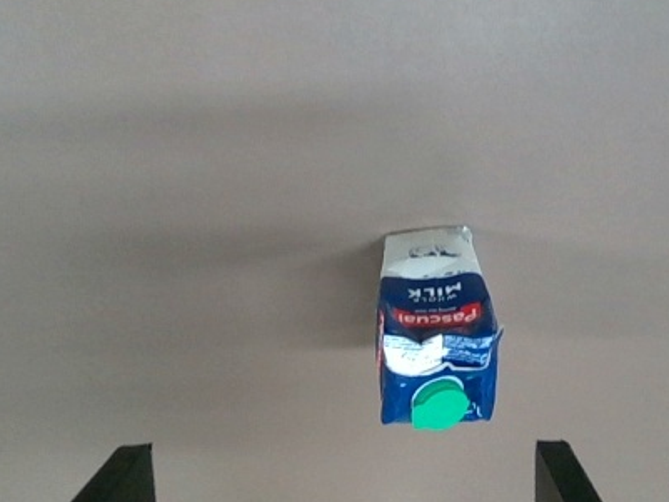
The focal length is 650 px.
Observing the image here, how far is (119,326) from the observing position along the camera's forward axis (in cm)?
59.0

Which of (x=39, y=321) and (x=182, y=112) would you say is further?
(x=39, y=321)

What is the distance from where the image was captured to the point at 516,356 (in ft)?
1.894

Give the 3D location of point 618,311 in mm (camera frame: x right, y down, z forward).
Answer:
(252, 54, 558)

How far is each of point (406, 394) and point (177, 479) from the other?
357 millimetres

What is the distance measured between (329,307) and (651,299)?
0.285m

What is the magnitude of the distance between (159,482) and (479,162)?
1.395ft

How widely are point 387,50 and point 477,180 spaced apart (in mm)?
130

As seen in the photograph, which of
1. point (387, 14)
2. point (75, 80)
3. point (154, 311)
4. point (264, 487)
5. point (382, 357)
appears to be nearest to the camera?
point (382, 357)

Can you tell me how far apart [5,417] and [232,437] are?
8.23 inches

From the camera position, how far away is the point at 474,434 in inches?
23.83

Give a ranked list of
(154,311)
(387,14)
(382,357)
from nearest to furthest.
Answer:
(382,357), (387,14), (154,311)

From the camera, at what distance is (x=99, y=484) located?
0.446 feet

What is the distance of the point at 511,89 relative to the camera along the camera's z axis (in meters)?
0.504

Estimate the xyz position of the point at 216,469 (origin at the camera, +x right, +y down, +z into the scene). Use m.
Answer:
(-0.111, 0.206, 0.631)

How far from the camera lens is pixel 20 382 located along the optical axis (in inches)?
24.15

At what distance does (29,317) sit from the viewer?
59.3 cm

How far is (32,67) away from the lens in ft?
1.720

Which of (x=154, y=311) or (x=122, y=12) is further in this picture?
(x=154, y=311)

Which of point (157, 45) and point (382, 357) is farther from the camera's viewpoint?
point (157, 45)

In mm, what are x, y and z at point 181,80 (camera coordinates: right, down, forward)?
(-122, -136, 520)

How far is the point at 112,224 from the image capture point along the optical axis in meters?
0.561
